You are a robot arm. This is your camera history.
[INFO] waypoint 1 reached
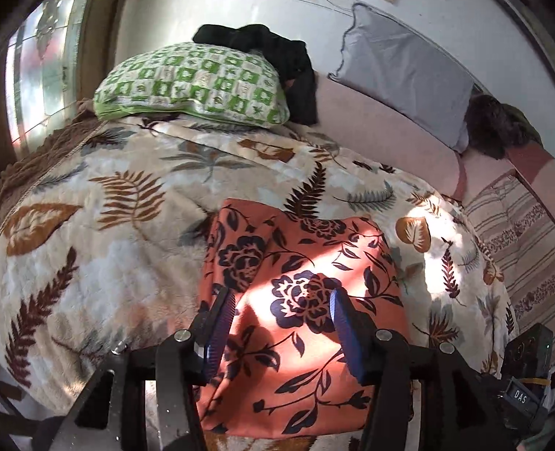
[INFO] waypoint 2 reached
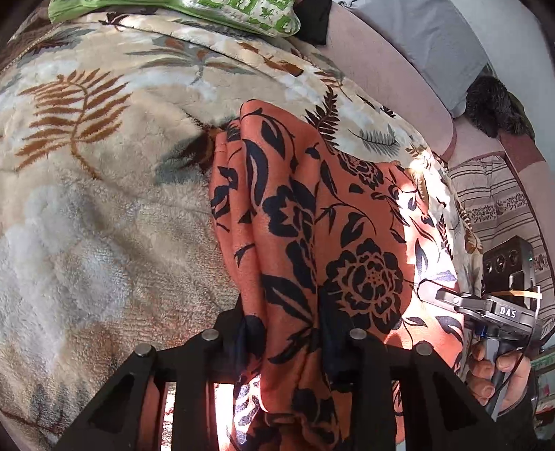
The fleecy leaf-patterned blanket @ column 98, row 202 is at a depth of 9.3 centimeters.
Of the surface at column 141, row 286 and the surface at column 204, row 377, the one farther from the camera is the surface at column 141, row 286.
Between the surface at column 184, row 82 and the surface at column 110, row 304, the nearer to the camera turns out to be the surface at column 110, row 304.
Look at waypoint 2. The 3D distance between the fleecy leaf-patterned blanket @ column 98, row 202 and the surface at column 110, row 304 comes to 5.4 centimeters.
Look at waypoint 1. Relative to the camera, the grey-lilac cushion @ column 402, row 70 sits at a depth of 55.9 centimeters.
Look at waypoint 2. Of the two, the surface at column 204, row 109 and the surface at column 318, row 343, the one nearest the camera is the surface at column 318, row 343.
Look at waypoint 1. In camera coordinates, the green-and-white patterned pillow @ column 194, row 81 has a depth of 39.8 centimeters.
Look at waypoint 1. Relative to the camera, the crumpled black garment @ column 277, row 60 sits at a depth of 52.3 centimeters.
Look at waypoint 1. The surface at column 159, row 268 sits 21.8 centimeters from the camera.
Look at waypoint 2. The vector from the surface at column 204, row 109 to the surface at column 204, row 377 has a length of 20.5 centimeters.
